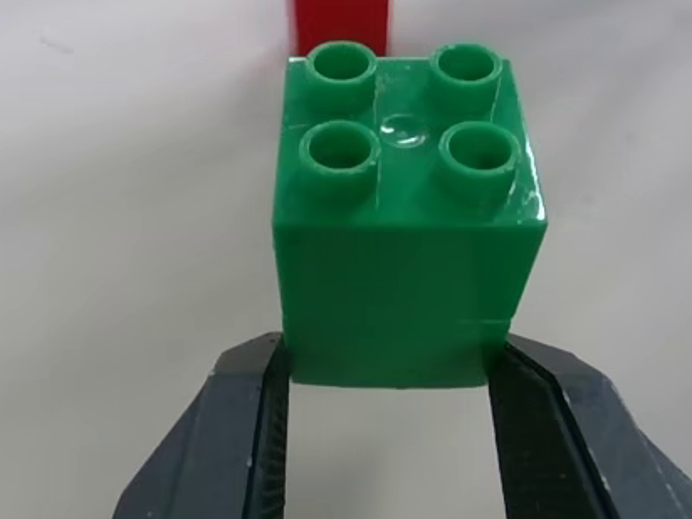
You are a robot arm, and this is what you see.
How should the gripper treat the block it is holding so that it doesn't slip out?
Keep a firm, even grip on its opposite sides and move it smoothly.
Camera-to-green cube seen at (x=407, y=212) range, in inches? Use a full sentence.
From the viewpoint of this photo, the green cube seen at (x=407, y=212) is 3.1in away.
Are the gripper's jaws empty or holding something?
They are holding something, closed against the sides of a block.
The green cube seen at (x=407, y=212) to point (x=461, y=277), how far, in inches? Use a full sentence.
In the real scene, the green cube seen at (x=407, y=212) and point (x=461, y=277) are separated by 0.5in, point to point.
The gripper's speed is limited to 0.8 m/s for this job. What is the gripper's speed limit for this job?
The gripper's speed limit is 0.8 m/s.
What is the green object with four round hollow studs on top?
A toy building block
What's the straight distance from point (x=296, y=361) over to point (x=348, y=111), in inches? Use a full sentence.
distance from point (x=296, y=361) to point (x=348, y=111) is roughly 1.4in
